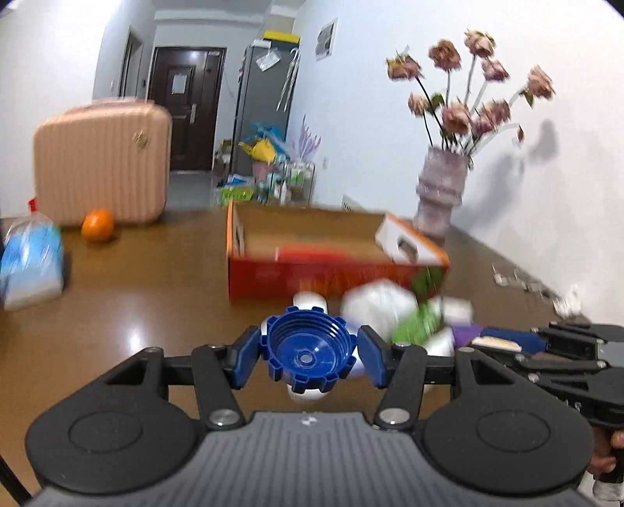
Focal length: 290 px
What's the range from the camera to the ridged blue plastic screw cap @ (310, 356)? In camera coordinates, the ridged blue plastic screw cap @ (310, 356) has a depth of 0.150 meters.
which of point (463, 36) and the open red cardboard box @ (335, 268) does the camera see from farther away Comparing how far point (463, 36) and the open red cardboard box @ (335, 268) are from the camera, the farther is point (463, 36).
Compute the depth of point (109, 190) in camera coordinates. The camera sees point (109, 190) at a depth of 0.439 meters.
